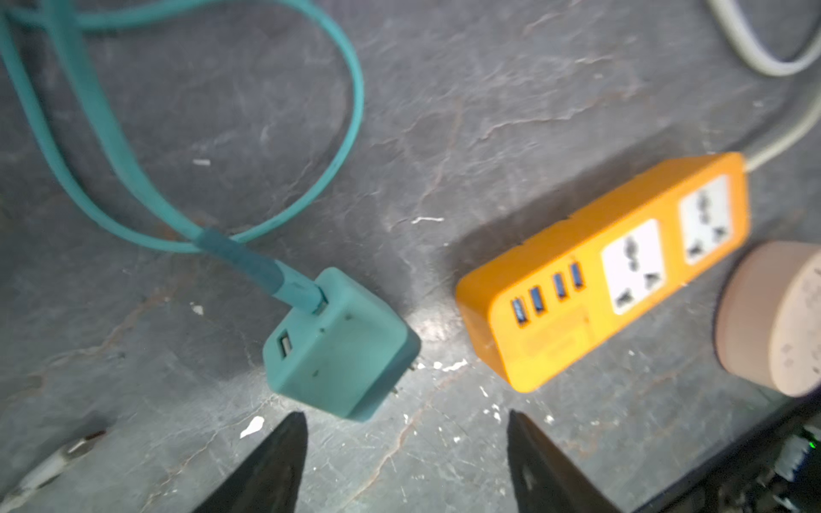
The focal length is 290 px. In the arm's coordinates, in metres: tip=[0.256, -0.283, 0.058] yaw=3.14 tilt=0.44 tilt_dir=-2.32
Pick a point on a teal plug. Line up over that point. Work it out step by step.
Teal plug: pixel (340, 345)
Where the gripper would land: (388, 389)
Gap right in the picture: about -0.018 m
Gap up in the picture: about 0.022 m
Picture right, in the arm's axes = (cos(yaw), sin(yaw)) = (cos(3.14), sin(3.14)) = (-1.000, 0.002)
Picture up, in the arm's axes = (-sin(yaw), cos(yaw)) = (-0.002, -1.000)
Move = gap right * picture right + gap up * picture up = -0.018 * (-1.000, 0.002) + 0.022 * (-0.002, -1.000) = (0.018, -0.022) m
Goal = tip + move = (0.256, -0.283) + (0.018, -0.022) = (0.274, -0.305) m
Length of the move = sqrt(0.018^2 + (-0.022)^2) = 0.028 m
Already lined up (within 0.02 m)? 0.028 >= 0.02, so no
